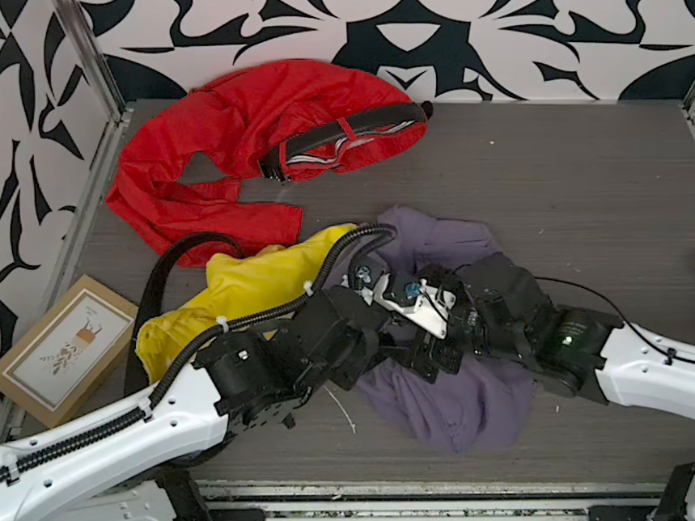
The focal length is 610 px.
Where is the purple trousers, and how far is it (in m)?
(483, 401), 0.791 m
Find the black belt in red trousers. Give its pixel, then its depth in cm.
(273, 165), 103.1 cm
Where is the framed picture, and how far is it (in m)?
(61, 355), 0.895 m
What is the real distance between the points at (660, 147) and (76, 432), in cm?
108.6
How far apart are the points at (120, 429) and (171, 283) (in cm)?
52.9
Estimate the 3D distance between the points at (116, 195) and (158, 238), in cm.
9.4
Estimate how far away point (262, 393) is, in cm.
53.4
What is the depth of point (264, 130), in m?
1.062
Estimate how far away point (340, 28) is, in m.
1.133
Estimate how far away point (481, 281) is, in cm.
61.8
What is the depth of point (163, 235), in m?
1.008
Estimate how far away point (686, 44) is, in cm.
115.6
